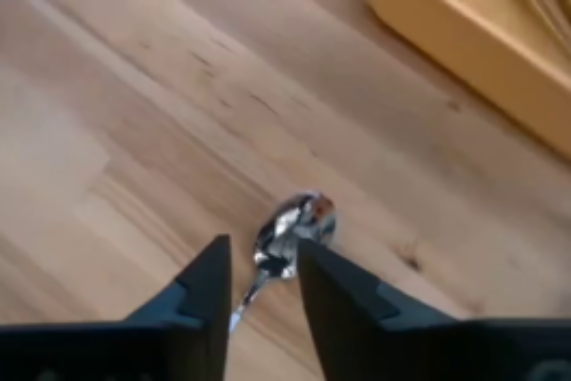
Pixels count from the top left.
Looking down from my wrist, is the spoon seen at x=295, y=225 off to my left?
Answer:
no
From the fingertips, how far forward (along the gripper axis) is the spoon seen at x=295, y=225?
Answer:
0.06 m
